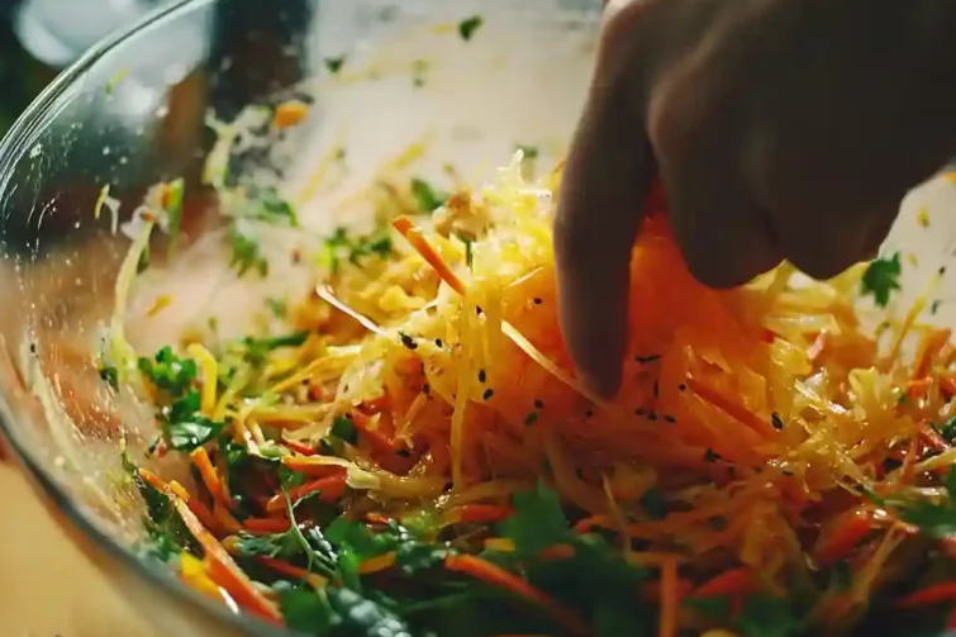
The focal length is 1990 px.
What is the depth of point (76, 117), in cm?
55.6
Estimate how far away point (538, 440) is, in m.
0.513
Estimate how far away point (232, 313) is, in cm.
62.5
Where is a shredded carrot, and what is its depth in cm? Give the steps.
Location: (515, 589)
Opposite edges: (450, 554), (589, 630)
Size in pixels = sqrt((589 - 450)^2 + (630 - 554)^2) = 158 px
Physical size: about 3.8 cm
Distance = focal length * physical size / size in pixels = 1990 * 3.8 / 158 = 47.9 cm
